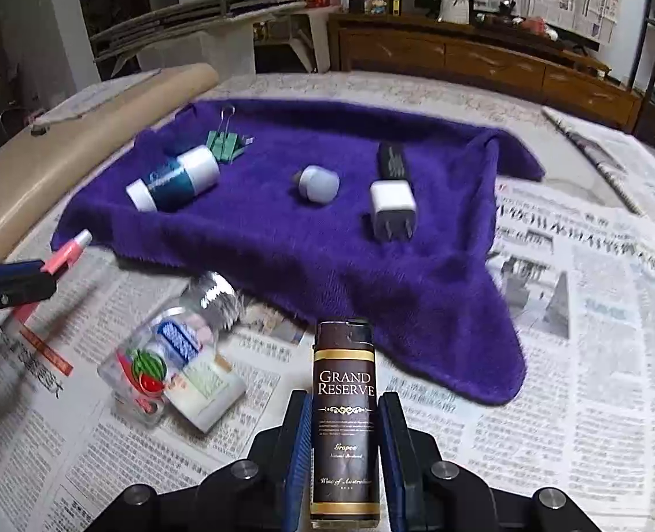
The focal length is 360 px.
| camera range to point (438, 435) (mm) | 144 |
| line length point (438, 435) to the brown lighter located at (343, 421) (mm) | 63 |
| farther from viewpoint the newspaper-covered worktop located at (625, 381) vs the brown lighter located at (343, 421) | newspaper-covered worktop |
